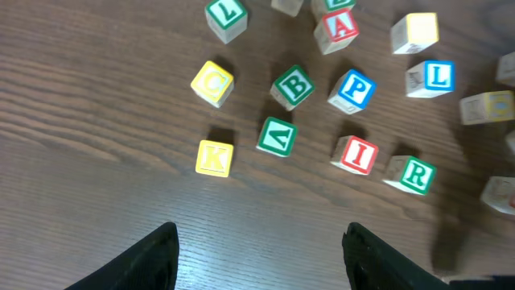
Could you tell me the side and height adjustment to line the gripper up with the yellow cube at pixel <213, 81>? Answer: To aim the arm at the yellow cube at pixel <213, 81>, jog it 4.2 centimetres to the left and 1.9 centimetres up.
how far left or right do the fingers have to go to be in line with the green-faced cube at pixel <278, 135> Answer: Measured left/right from the fingertips, the green-faced cube at pixel <278, 135> sits 1.8 centimetres to the right.
Forward distance along the gripper's axis, fingertips to the yellow cube at pixel <213, 81>? Answer: The remaining forward travel before the fingers are even with the yellow cube at pixel <213, 81> is 17.2 centimetres.
